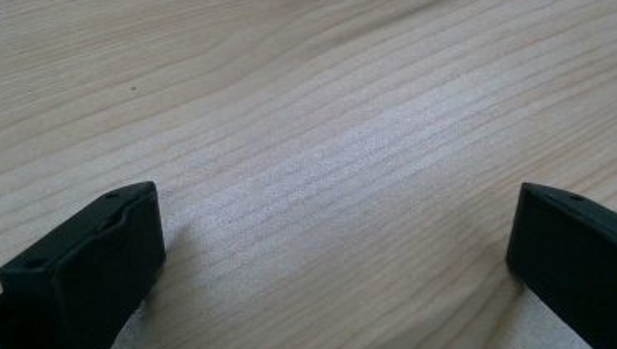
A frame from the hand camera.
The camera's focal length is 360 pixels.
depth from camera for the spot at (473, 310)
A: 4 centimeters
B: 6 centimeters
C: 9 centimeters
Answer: C: 9 centimeters
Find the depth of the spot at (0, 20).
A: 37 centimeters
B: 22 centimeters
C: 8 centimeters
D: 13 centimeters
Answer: D: 13 centimeters
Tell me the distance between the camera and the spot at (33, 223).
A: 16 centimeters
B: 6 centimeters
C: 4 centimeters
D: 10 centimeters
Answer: D: 10 centimeters
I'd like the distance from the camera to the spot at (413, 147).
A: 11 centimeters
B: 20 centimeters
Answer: A: 11 centimeters
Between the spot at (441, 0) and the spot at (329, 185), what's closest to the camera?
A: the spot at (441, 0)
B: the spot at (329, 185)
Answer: B: the spot at (329, 185)
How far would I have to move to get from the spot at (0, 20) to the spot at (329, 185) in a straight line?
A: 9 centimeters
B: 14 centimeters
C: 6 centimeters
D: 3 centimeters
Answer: B: 14 centimeters
